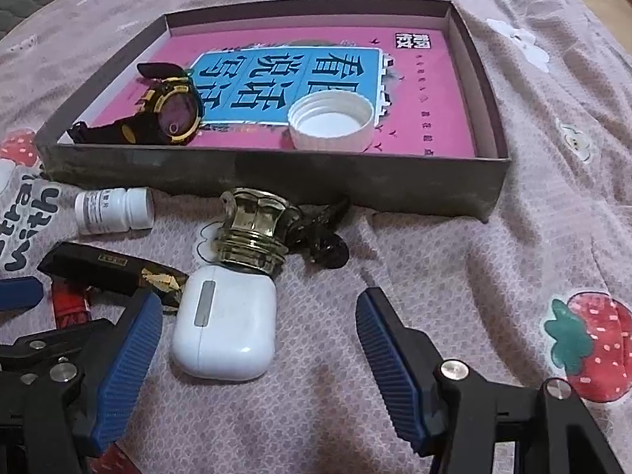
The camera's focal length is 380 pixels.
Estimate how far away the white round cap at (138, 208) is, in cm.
22.2
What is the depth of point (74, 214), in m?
0.235
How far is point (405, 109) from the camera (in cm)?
23.3
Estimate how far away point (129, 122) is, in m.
0.231
